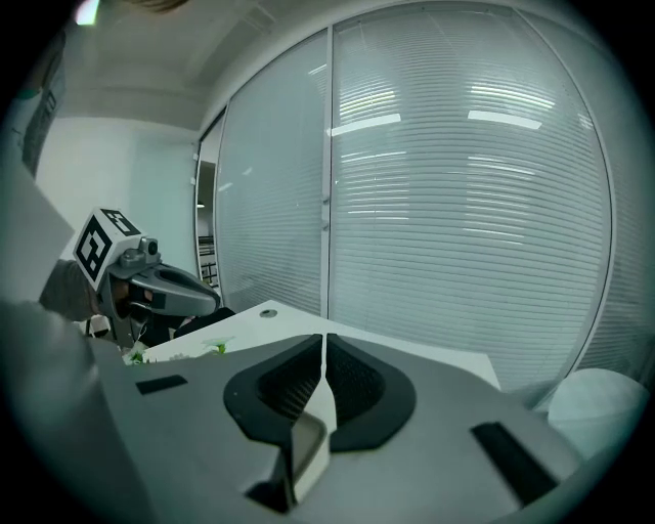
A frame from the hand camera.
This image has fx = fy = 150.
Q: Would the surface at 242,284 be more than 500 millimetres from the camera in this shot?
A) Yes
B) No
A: A
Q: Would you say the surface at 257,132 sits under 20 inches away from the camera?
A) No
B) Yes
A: A
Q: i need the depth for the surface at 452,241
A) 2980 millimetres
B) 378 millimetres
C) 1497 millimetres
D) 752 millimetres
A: B
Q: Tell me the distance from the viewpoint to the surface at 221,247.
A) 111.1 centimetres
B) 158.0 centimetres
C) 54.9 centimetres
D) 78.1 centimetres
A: A
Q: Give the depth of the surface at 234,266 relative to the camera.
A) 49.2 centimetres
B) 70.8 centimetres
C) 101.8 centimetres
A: C
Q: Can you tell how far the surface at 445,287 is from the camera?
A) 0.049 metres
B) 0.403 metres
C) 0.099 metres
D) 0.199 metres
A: B
